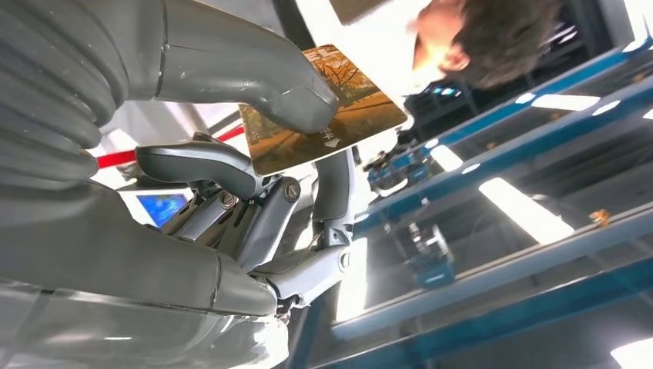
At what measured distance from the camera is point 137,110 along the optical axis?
4.210 feet

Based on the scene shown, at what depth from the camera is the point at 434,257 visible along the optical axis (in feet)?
7.19

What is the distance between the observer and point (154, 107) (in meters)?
1.36

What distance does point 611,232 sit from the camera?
2007 mm
